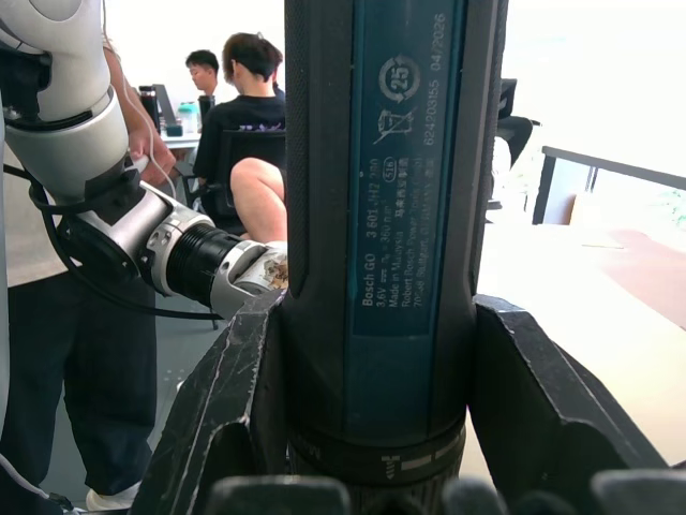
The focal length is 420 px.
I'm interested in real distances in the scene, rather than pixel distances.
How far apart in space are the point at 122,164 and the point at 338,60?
260 millimetres

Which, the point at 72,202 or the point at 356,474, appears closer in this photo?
the point at 356,474

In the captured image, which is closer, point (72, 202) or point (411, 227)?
point (411, 227)

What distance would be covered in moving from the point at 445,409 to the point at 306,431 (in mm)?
27

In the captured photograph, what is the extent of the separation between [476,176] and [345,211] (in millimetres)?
21

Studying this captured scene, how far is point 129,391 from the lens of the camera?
82.9cm

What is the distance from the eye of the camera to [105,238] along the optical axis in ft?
0.89

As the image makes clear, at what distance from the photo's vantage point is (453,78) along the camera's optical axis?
0.06m

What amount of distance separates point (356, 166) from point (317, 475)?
0.192 ft

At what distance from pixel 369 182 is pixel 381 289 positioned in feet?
0.06

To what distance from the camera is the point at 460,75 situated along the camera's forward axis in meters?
0.06

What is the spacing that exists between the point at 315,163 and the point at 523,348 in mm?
44

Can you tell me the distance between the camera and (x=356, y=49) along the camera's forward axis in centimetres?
6.0

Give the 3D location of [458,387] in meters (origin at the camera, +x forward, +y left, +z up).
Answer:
(0.079, -0.021, -0.025)

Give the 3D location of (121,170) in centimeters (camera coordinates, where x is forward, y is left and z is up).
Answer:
(27.4, 14.7, 5.6)

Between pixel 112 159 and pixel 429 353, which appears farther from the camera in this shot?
pixel 112 159

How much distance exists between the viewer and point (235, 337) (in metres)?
0.07

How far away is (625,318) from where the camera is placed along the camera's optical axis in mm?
423

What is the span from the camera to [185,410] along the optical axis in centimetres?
6.1

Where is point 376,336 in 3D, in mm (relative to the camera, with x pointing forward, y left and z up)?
(71, -5, -14)

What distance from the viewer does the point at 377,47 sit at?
0.06m
